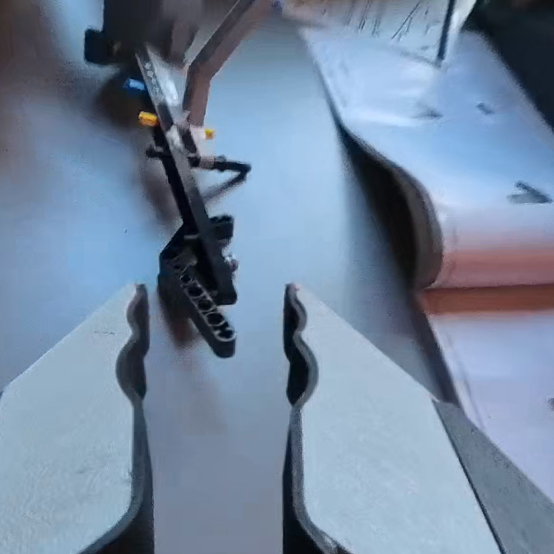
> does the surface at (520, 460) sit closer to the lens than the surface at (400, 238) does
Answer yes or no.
Yes.
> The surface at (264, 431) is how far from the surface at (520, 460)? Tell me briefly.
distance from the surface at (520, 460) to the surface at (264, 431) is roughly 0.096 metres
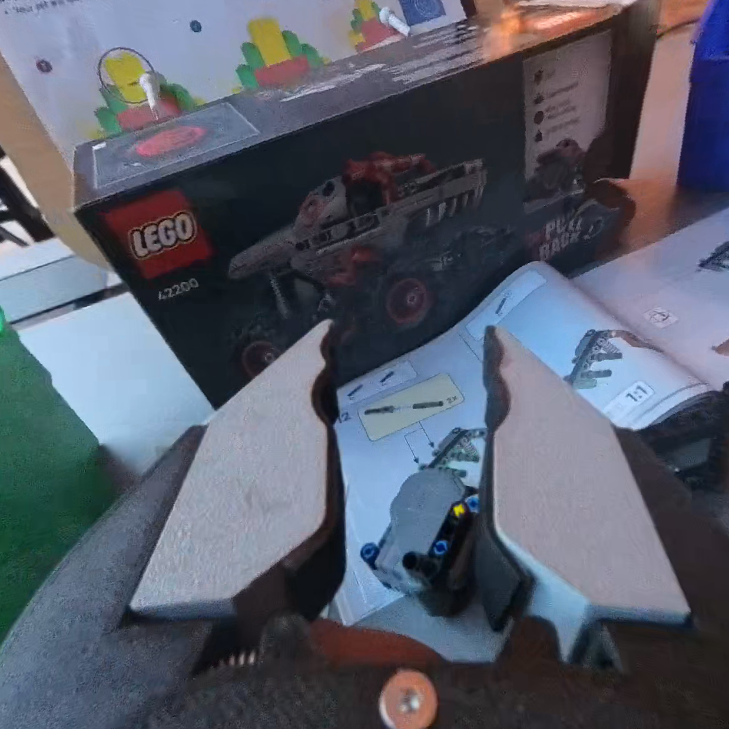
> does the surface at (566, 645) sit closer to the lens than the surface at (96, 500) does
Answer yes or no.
Yes.
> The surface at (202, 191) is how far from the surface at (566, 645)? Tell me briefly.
distance from the surface at (566, 645) to the surface at (202, 191) is roughly 0.193 metres
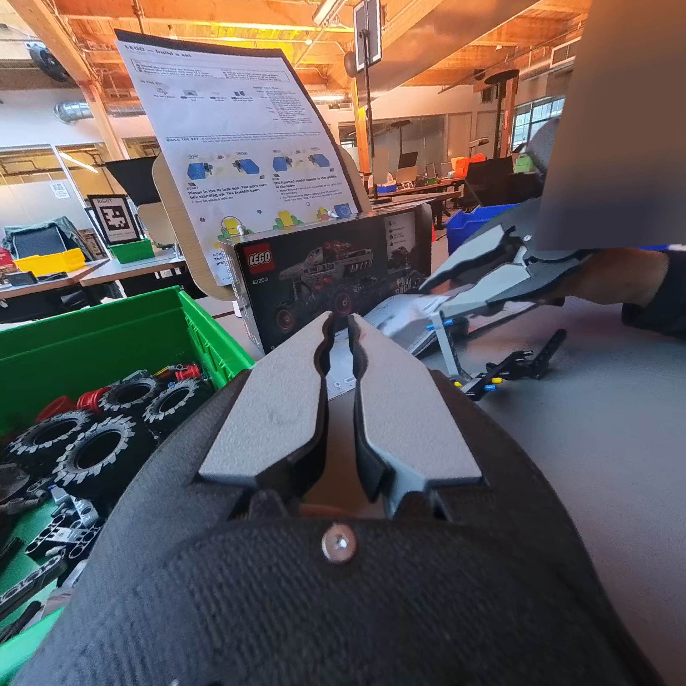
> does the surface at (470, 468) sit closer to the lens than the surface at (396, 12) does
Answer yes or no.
Yes.
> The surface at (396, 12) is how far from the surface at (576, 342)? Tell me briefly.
distance from the surface at (576, 342) to the surface at (396, 12) is roughly 6.772 metres
